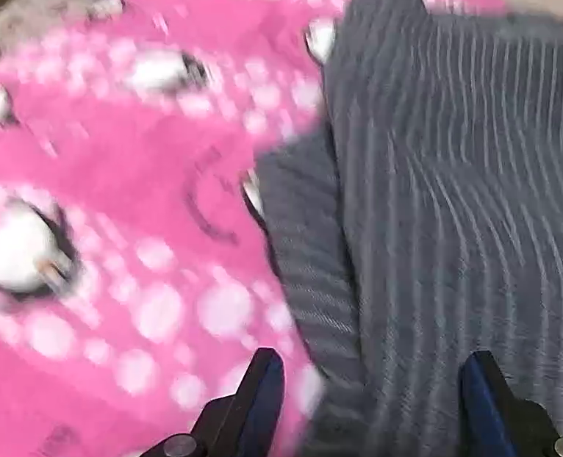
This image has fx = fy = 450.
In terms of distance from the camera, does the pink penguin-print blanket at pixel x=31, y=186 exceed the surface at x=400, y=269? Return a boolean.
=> true
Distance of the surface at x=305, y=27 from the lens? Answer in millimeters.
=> 276mm
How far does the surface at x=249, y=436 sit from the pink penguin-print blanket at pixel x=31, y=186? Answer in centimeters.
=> 15.6cm
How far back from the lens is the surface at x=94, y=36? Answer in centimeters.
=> 27.2cm
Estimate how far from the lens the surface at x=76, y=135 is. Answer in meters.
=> 0.206m
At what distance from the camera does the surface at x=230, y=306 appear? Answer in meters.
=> 0.154m
